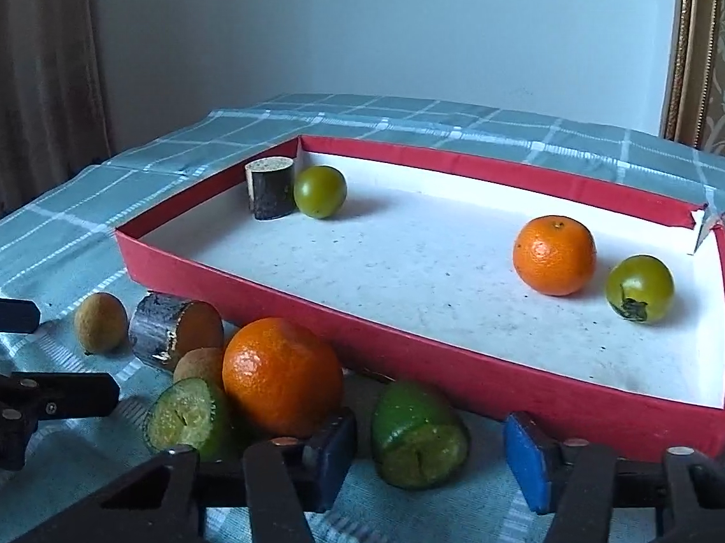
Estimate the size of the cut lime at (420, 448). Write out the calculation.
Real span ≈ 3.5 cm
Endpoints: (420, 383), (420, 489)
Span in pixels = 489 - 383 = 106 px
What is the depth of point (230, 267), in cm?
25.2
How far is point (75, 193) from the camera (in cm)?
37.9
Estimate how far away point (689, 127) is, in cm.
69.0
